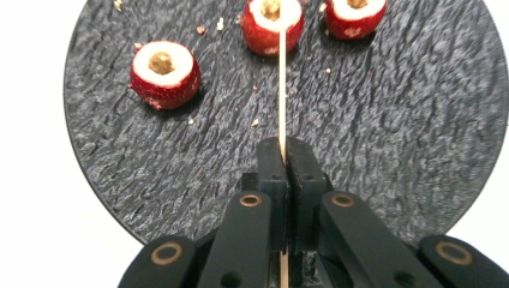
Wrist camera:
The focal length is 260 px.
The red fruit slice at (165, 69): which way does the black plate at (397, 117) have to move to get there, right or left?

left

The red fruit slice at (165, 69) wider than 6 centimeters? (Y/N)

N

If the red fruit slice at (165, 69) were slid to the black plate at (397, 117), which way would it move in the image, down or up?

down

